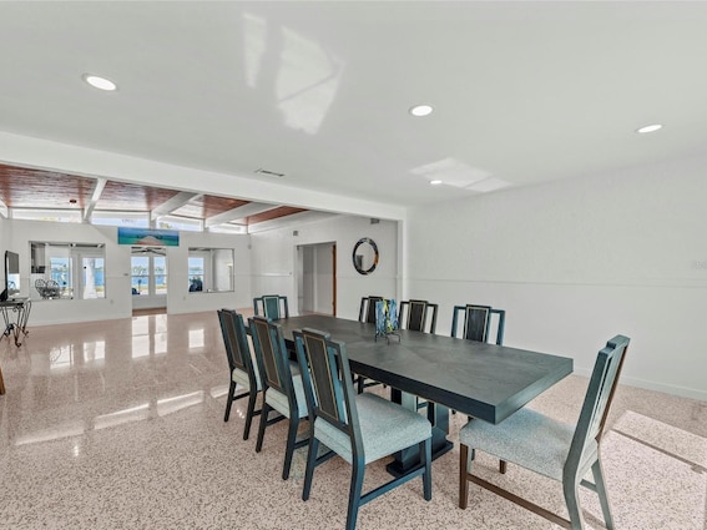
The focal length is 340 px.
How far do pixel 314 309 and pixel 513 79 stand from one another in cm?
835

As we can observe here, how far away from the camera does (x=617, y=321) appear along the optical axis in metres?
4.08

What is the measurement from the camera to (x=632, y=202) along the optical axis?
13.0 ft

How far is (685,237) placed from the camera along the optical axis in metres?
3.67

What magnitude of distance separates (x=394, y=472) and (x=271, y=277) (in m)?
8.51

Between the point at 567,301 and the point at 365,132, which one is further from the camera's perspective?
the point at 567,301

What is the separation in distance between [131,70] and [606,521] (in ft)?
11.5

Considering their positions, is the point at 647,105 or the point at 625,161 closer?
the point at 647,105

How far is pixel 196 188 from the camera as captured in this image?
12.3 ft

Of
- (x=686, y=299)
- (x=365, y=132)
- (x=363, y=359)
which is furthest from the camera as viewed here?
(x=686, y=299)

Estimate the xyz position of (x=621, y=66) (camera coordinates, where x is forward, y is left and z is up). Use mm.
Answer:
(1964, -1486, 1103)

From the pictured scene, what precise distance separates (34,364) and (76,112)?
13.6 ft

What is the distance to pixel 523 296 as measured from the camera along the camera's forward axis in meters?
4.83

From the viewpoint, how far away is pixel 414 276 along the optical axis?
6.21 m

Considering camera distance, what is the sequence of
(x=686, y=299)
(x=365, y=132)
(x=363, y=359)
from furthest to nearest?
(x=686, y=299) > (x=365, y=132) > (x=363, y=359)

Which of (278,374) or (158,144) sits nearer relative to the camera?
(278,374)

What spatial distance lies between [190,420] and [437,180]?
3769mm

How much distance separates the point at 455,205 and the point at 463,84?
3.63 m

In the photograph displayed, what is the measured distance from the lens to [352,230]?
7610mm

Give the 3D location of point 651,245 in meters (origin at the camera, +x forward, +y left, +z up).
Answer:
(3.85, -3.22, 0.22)

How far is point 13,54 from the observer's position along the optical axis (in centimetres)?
166

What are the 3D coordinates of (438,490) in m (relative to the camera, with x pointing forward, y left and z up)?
(2.08, -0.51, -1.37)

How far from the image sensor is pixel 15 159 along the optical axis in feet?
8.76
